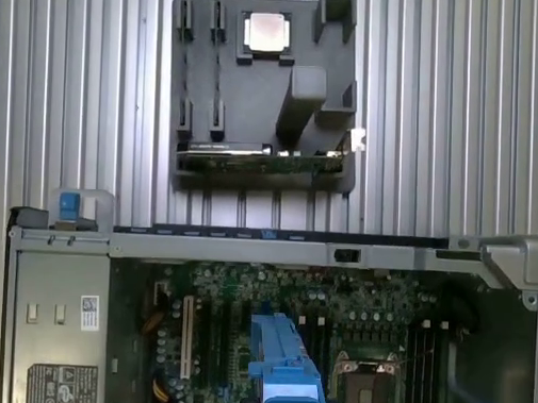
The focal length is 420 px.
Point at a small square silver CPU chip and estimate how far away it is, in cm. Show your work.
Location: (267, 29)
Edge pixels: (244, 32), (289, 32)
Apparent size = 289 - 244 = 45 px
Physical size ~ 4.9 cm
Distance from the camera = focal length * physical size / apparent size = 420 * 4.9 / 45 = 45.7 cm
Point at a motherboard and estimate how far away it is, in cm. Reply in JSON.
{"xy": [357, 319], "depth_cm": 46.1}
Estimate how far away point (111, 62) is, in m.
0.464
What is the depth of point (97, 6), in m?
0.464
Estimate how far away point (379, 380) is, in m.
0.462
